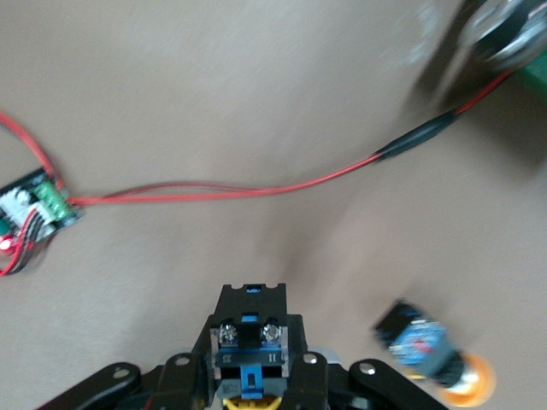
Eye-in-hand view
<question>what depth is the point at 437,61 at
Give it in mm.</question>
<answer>Around 213 mm.</answer>
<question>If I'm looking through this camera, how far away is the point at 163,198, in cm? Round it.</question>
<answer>Depth: 21 cm.</answer>
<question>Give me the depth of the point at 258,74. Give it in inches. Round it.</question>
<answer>8 in or so.</answer>
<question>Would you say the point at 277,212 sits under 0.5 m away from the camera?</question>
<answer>yes</answer>
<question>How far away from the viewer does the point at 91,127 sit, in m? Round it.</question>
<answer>The camera is 0.19 m from the point at 91,127.</answer>
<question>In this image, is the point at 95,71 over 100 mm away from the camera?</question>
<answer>yes</answer>
